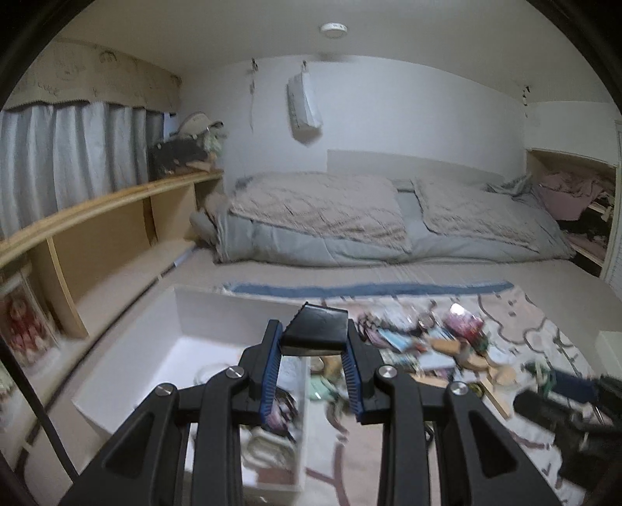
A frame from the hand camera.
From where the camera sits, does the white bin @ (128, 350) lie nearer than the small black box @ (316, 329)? no
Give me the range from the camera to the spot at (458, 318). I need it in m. about 0.438 meters
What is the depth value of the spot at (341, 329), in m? about 0.102 meters
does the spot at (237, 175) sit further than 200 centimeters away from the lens no
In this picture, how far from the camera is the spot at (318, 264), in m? about 0.834 meters
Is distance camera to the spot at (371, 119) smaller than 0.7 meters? no
